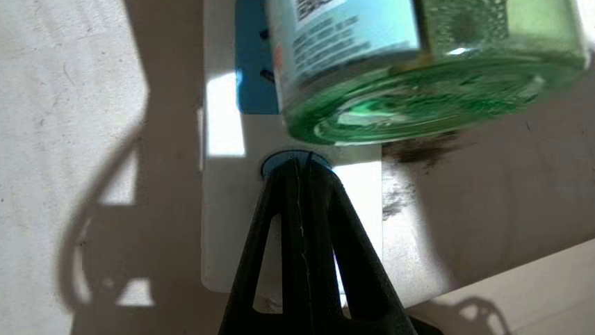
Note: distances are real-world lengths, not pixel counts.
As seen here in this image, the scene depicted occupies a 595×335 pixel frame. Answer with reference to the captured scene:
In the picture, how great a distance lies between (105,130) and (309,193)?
84 mm

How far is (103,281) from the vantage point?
0.500 feet

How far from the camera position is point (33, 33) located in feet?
0.50

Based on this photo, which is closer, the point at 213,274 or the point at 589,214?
the point at 213,274

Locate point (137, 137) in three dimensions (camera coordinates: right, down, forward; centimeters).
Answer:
(-5.6, -1.1, 15.8)

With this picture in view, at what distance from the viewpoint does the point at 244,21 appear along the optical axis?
0.16 m

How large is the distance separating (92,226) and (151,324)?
4.1 cm

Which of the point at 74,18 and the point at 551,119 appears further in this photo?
the point at 551,119

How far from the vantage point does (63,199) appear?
0.15 m

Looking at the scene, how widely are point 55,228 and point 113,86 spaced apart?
5.4 centimetres

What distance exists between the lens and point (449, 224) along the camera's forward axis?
173 millimetres

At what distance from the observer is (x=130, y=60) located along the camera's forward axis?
0.16 meters

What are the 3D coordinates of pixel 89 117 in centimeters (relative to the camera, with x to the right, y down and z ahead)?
(-7.3, -1.8, 15.5)

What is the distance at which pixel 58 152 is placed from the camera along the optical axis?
15.2 centimetres

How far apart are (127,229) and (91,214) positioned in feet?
0.04

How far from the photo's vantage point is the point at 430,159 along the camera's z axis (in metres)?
0.17
